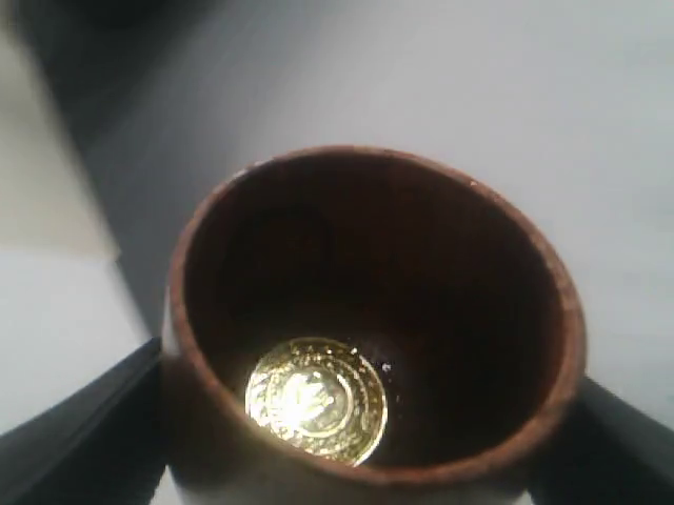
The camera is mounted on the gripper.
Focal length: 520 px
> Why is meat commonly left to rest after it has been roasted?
Resting allows the juices to redistribute, so that the meat remains moist when it is carved.
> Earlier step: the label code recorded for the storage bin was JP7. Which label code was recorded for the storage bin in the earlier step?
The label code recorded for the storage bin was JP7.
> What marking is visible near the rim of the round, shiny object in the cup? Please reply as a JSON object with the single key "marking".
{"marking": "concentric rings"}
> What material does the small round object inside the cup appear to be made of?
Shiny, gold-coloured metal
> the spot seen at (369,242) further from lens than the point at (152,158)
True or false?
False
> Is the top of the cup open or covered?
Open
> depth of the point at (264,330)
The camera is 116 mm from the point at (264,330).
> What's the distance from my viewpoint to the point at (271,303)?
That's 115 mm.
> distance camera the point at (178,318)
72 mm from the camera.
